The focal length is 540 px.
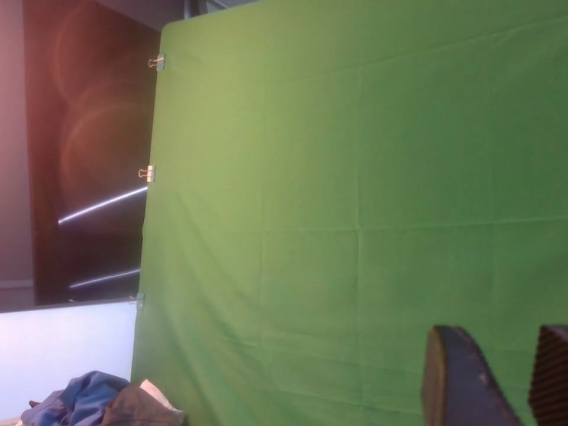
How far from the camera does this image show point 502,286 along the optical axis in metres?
0.657

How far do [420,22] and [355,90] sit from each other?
0.125 meters

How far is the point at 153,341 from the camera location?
99.4 cm

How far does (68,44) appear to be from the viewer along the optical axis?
4.086ft

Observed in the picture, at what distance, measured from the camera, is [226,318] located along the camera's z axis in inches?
34.73

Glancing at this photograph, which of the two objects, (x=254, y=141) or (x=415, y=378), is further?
(x=254, y=141)

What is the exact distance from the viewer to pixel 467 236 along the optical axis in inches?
26.87

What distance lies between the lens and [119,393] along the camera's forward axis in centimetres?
95.0

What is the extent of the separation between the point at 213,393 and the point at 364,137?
480mm

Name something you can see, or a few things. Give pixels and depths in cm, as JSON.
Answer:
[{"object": "green backdrop", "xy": [393, 178], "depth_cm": 74.1}]

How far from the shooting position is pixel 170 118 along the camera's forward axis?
0.998 metres

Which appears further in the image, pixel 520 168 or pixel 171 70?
pixel 171 70

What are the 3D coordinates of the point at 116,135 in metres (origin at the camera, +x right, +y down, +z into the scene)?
(-0.407, -0.190, 1.338)

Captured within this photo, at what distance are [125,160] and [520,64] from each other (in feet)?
3.206

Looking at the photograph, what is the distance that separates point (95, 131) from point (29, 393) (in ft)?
2.059

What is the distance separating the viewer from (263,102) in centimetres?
87.1

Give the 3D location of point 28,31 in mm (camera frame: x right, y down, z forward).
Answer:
(-546, -389, 1188)

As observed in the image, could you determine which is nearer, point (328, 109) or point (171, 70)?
point (328, 109)
